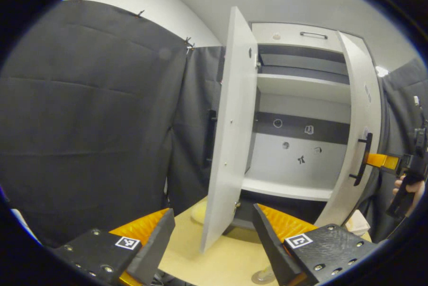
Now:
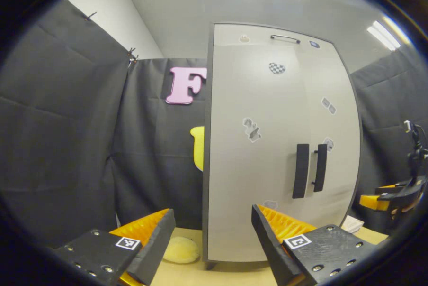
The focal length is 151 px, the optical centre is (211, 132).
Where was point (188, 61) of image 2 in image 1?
hidden
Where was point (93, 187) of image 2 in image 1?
[152, 150]
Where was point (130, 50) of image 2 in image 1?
[187, 40]
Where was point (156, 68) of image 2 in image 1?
[211, 55]
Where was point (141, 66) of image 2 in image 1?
[198, 53]
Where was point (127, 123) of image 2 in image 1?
[187, 101]
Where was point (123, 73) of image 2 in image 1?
[183, 58]
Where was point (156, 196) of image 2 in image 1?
[203, 163]
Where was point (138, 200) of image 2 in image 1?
[188, 165]
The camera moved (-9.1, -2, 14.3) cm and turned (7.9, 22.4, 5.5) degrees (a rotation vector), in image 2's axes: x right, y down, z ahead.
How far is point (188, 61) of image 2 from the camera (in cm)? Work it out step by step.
Same point in image 1: hidden, so can't triangulate
Estimated depth ~ 104.3 cm
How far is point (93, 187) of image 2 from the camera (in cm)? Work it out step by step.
Same point in image 1: (152, 150)
Lens distortion: too large to triangulate
Estimated depth ~ 57.9 cm
